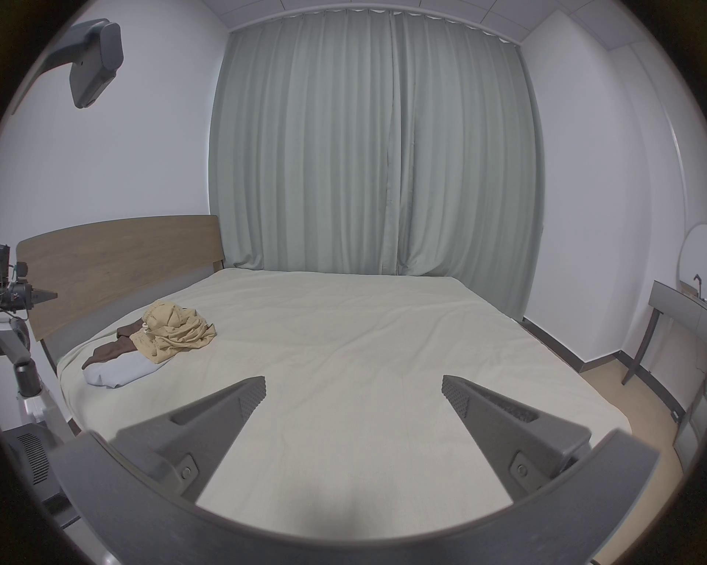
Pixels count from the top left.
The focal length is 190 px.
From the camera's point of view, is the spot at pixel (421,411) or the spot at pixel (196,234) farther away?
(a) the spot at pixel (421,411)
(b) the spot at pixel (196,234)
b
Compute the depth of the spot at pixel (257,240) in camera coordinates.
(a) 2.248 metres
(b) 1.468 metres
b
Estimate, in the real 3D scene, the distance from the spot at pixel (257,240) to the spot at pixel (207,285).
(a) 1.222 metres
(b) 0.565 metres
b
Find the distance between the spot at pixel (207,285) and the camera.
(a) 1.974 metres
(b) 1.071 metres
b
